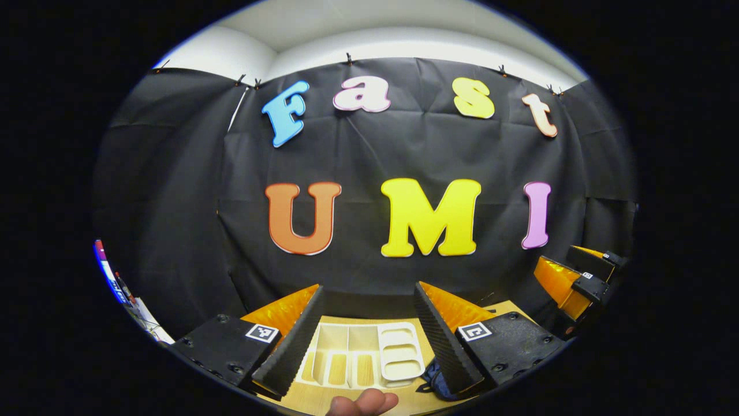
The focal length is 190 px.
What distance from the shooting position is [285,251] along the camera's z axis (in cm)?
62.9

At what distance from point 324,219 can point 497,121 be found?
78.4 centimetres

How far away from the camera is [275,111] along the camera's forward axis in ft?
2.033

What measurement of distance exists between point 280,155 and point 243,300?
2.640 ft

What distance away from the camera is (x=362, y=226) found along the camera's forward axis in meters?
0.594

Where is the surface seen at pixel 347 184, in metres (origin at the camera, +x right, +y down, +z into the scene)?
(-0.072, -0.099, 0.601)

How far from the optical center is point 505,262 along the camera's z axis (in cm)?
55.6

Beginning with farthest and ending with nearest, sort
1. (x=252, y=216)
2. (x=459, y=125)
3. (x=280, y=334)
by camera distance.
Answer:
(x=252, y=216) → (x=459, y=125) → (x=280, y=334)

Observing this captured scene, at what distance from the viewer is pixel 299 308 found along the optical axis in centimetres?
10.3

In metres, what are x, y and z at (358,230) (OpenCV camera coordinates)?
(-0.033, 0.074, 0.595)

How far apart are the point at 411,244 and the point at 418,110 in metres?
0.536

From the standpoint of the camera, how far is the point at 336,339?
1.269 ft

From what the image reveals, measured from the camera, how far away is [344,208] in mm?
600

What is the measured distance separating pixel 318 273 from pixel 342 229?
0.700 feet

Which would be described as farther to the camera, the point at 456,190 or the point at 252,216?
the point at 252,216

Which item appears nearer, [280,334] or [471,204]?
[280,334]

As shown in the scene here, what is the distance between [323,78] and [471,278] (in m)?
1.130

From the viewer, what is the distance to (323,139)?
60.6cm

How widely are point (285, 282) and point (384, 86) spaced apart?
971 mm

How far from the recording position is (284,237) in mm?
627

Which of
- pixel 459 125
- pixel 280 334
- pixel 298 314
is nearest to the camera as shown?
pixel 280 334

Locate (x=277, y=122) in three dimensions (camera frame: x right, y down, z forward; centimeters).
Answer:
(-38.4, -42.2, 62.2)
